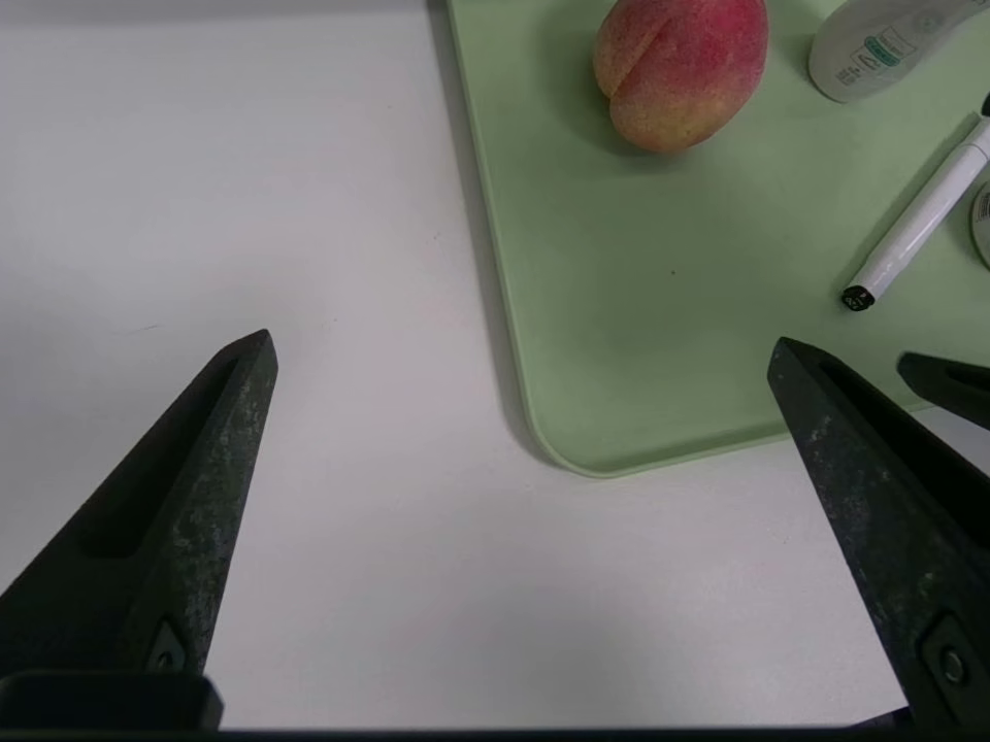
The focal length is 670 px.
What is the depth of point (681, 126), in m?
0.28
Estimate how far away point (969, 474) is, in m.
0.08
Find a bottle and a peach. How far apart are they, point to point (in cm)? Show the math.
Bottle: at (880, 34), depth ≈ 30.4 cm
Peach: at (679, 47), depth ≈ 25.4 cm
Difference in the image plane ≈ 11.4 cm
Depth difference = 30.4 - 25.4 = 5.0 cm
Total distance = sqrt(difference in the image plane^2 + depth difference^2) = sqrt(11.4^2 + 5.0^2) = 12.4 cm
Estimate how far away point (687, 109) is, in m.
0.27
